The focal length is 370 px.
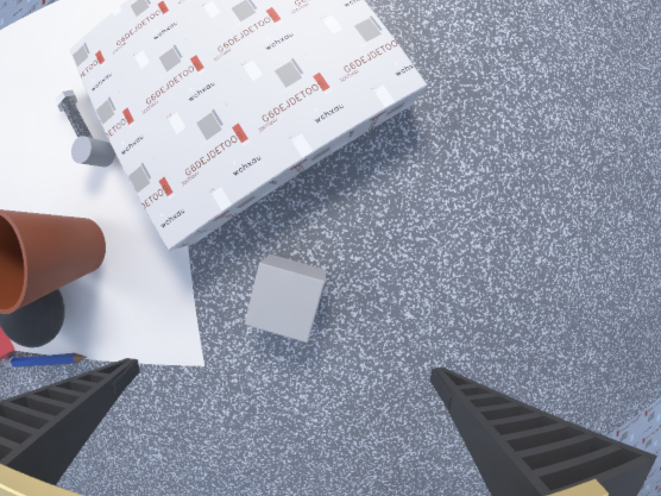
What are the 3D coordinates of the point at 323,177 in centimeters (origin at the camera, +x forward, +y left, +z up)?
(26.2, 0.5, 5.0)

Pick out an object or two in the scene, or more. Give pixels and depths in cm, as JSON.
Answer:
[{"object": "bolt", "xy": [73, 112], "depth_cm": 24.3}, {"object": "ball", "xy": [35, 321], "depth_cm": 22.2}, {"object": "cup", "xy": [44, 255], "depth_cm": 18.4}, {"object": "cylinder", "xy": [92, 151], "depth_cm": 22.8}, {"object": "cube", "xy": [285, 297], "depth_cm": 22.9}, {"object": "box", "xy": [238, 82], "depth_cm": 20.7}]

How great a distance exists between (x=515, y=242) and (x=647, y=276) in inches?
6.67

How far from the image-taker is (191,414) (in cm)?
28.5

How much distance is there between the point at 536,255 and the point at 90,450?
473 millimetres

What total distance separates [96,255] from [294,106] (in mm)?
194

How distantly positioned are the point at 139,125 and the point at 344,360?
22.6 cm

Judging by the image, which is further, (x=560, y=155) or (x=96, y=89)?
(x=560, y=155)

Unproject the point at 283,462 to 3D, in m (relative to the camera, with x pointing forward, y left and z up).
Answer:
(0.290, 0.042, -0.191)

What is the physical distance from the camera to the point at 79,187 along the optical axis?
0.264m

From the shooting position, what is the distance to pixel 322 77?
0.206m

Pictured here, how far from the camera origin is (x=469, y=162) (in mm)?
260

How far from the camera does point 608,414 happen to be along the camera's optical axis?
0.285 metres

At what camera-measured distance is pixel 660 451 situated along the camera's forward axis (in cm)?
105.2

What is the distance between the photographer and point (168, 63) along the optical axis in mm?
205

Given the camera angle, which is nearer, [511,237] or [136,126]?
[136,126]

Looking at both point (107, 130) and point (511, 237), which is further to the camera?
point (511, 237)

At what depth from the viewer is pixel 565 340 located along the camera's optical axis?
27.5 cm
